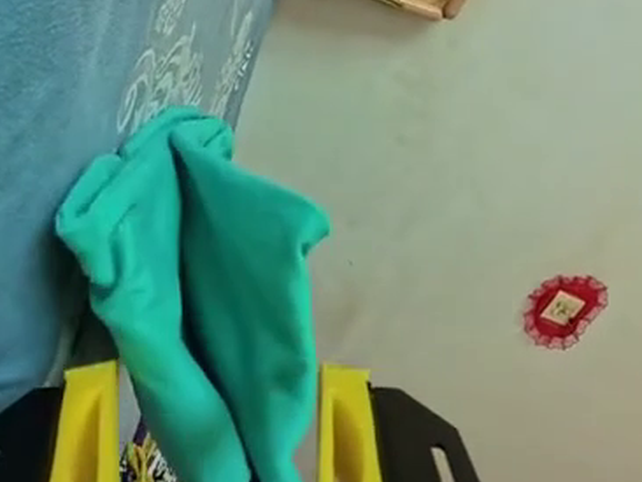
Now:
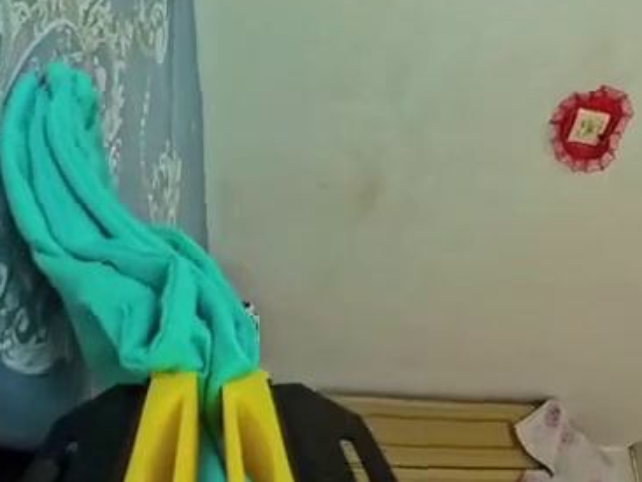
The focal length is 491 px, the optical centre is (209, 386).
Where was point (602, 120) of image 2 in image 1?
[577, 304]
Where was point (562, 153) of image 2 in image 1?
[531, 326]
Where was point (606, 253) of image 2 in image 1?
[543, 418]
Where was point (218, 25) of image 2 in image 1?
[258, 123]
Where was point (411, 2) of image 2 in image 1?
[444, 158]
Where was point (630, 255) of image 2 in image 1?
[565, 423]
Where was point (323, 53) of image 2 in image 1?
[347, 180]
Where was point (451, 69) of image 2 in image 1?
[458, 227]
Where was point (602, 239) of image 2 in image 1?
[543, 405]
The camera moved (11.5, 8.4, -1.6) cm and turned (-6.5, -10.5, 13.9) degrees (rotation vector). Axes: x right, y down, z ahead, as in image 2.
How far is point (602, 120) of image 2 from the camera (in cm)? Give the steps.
Match in image 1: (577, 304)
Lens distortion: too large to triangulate
Depth: about 99.6 cm
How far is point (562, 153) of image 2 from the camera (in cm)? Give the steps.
Match in image 1: (531, 326)
Lens distortion: too large to triangulate
Depth: about 112.1 cm
